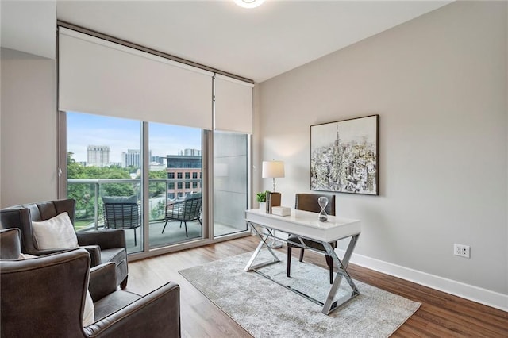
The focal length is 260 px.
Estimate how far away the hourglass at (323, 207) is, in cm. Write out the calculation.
Edge pixels: (323, 196), (323, 222)
Real size ≈ 26.3 cm
Apparent size = 222 - 196 = 26 px
Depth = focal length · real size / apparent size = 260 · 26.3 / 26 = 263.0 cm
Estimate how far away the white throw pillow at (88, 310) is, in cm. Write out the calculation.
Edge pixels: (88, 289), (87, 326)
Real size ≈ 15.7 cm
Apparent size = √((88 - 87)² + (326 - 289)²) = 37 px
Depth = focal length · real size / apparent size = 260 · 15.7 / 37 = 110.3 cm
